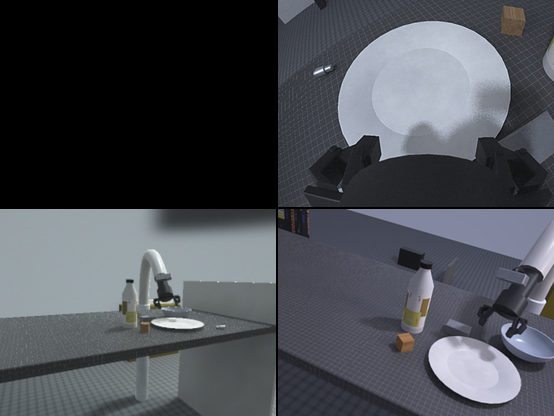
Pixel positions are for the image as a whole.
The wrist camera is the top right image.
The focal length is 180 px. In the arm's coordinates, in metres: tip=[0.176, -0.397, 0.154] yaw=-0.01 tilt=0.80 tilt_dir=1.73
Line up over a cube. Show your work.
Cube: pixel (512, 21)
Spot straight below the gripper: (438, 158)
Gap right in the picture ≈ 0.105 m
Gap up in the picture ≈ 0.167 m
Picture right, in the arm's axes = (cos(yaw), sin(yaw)) = (cos(-0.01), sin(-0.01)) = (1.000, -0.010)
Picture up, in the arm's axes = (-sin(yaw), cos(yaw)) = (0.010, 1.000)
Move = gap right * picture right + gap up * picture up = 0.105 * (1.000, -0.010) + 0.167 * (0.010, 1.000) = (0.107, 0.166) m
Target = tip + move = (0.176, -0.397) + (0.107, 0.166) = (0.283, -0.231) m
Length of the move = sqrt(0.107^2 + 0.166^2) = 0.197 m
Lined up already (within 0.02 m)? 0.197 >= 0.02, so no
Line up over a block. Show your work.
Block: pixel (536, 138)
Spot straight below the gripper: (438, 158)
Gap right in the picture ≈ 0.095 m
Gap up in the picture ≈ 0.010 m
Picture right, in the arm's axes = (cos(yaw), sin(yaw)) = (cos(-0.01), sin(-0.01)) = (1.000, -0.010)
Picture up, in the arm's axes = (-sin(yaw), cos(yaw)) = (0.010, 1.000)
Move = gap right * picture right + gap up * picture up = 0.095 * (1.000, -0.010) + 0.010 * (0.010, 1.000) = (0.095, 0.009) m
Target = tip + move = (0.176, -0.397) + (0.095, 0.009) = (0.271, -0.388) m
Length of the move = sqrt(0.095^2 + 0.009^2) = 0.095 m
Lined up already (within 0.02 m)? 0.095 >= 0.02, so no
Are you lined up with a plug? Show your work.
Plug: pixel (323, 70)
Spot straight below the gripper: (438, 158)
Gap right in the picture ≈ -0.179 m
Gap up in the picture ≈ 0.126 m
Picture right, in the arm's axes = (cos(yaw), sin(yaw)) = (cos(-0.01), sin(-0.01)) = (1.000, -0.010)
Picture up, in the arm's axes = (-sin(yaw), cos(yaw)) = (0.010, 1.000)
Move = gap right * picture right + gap up * picture up = -0.179 * (1.000, -0.010) + 0.126 * (0.010, 1.000) = (-0.178, 0.128) m
Target = tip + move = (0.176, -0.397) + (-0.178, 0.128) = (-0.002, -0.269) m
Length of the move = sqrt((-0.178)^2 + 0.128^2) = 0.219 m
Lined up (within 0.02 m)? 0.219 >= 0.02, so no
